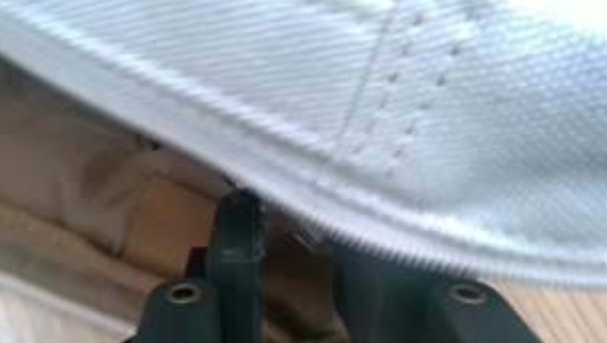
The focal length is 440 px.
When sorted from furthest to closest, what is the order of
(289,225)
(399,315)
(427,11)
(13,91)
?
1. (13,91)
2. (289,225)
3. (399,315)
4. (427,11)

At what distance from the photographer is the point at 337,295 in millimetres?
98

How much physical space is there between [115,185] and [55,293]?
3.3 centimetres

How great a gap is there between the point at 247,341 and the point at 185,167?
6.0cm

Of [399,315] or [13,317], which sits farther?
[13,317]

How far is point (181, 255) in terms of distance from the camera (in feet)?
0.36

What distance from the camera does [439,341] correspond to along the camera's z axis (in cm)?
6.6

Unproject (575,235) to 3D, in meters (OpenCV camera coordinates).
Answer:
(0.038, 0.009, 0.064)

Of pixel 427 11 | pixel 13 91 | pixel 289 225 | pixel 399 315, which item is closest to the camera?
pixel 427 11

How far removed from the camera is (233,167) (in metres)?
0.07

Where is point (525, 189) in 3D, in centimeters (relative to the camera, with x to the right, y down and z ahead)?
(3.0, 0.3, 6.2)

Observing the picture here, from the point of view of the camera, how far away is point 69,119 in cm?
12.6

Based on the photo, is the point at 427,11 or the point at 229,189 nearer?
the point at 427,11

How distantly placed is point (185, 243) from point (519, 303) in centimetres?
9.5

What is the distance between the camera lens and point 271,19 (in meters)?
0.06

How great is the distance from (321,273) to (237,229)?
44mm

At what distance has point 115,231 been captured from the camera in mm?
114

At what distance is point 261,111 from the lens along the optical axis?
6.1 centimetres

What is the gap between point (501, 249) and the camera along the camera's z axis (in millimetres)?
65

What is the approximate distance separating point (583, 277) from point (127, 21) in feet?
0.25

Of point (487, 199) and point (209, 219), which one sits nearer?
point (487, 199)

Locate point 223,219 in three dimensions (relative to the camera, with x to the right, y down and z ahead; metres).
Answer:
(-0.015, 0.009, 0.082)

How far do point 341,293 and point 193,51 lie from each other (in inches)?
2.20
